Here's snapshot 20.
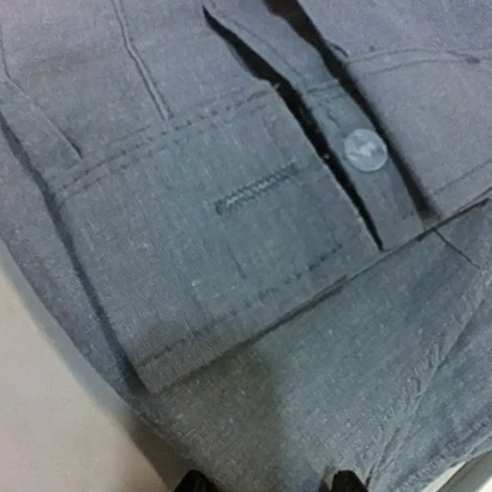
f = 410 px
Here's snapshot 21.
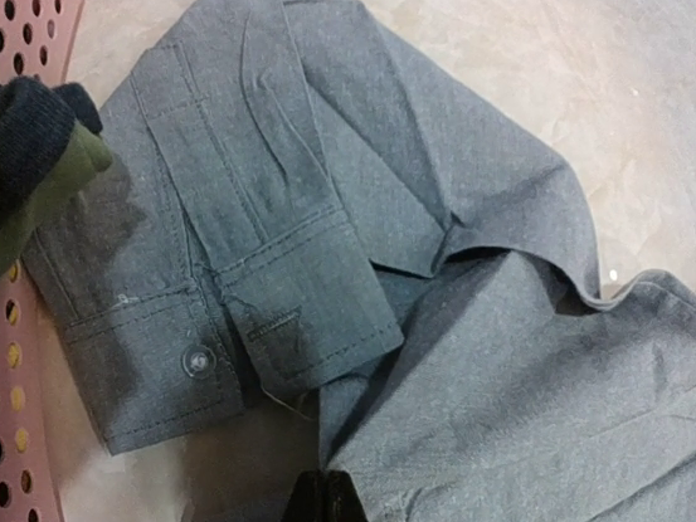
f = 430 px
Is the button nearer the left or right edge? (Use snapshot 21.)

left

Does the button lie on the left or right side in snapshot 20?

right

